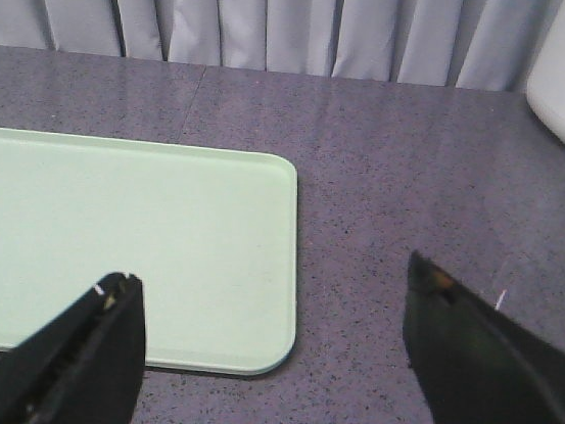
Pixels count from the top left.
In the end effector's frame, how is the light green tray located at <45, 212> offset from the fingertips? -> Left: 20.0 centimeters, down: 12.7 centimeters, forward: 31.3 centimeters.
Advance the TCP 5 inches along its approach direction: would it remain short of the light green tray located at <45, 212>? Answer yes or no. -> Yes.
